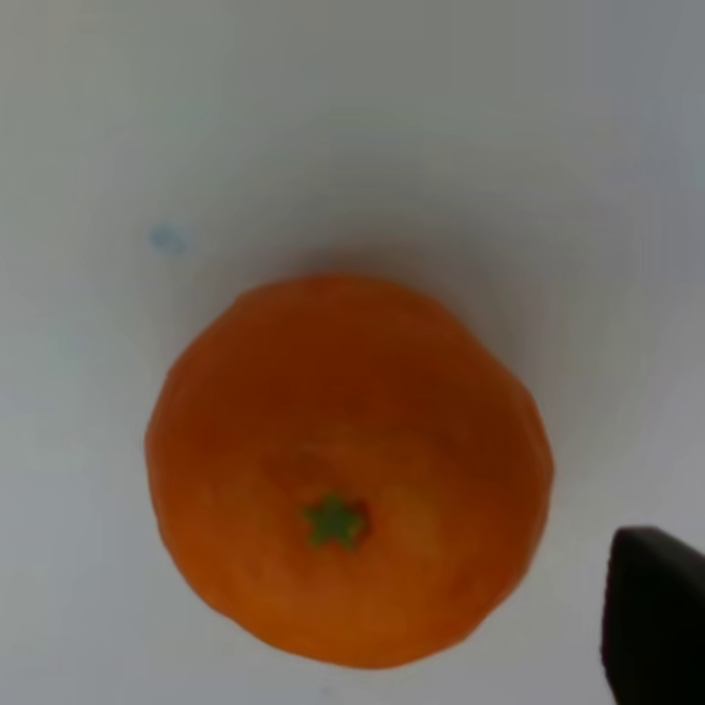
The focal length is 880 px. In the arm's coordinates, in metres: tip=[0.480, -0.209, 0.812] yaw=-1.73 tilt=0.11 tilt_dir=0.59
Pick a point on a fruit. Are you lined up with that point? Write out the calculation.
Fruit: pixel (350, 461)
Where the gripper would land: (271, 508)
Gap right in the picture ≈ 0.012 m
Gap up in the picture ≈ 0.008 m
Picture right, in the arm's axes = (cos(yaw), sin(yaw)) = (cos(-1.73), sin(-1.73)) = (-0.159, -0.987)
Picture up, in the arm's axes = (-sin(yaw), cos(yaw)) = (0.987, -0.159)
Move = gap right × picture right + gap up × picture up = 0.012 × (-0.159, -0.987) + 0.008 × (0.987, -0.159) = (0.006, -0.013) m
New position = tip + move = (0.480, -0.209) + (0.006, -0.013) = (0.486, -0.222) m
Distance to move = √(0.006² + (-0.013)²) = 0.014 m
Lined up (within 0.02 m)? 0.014 < 0.02, so yes
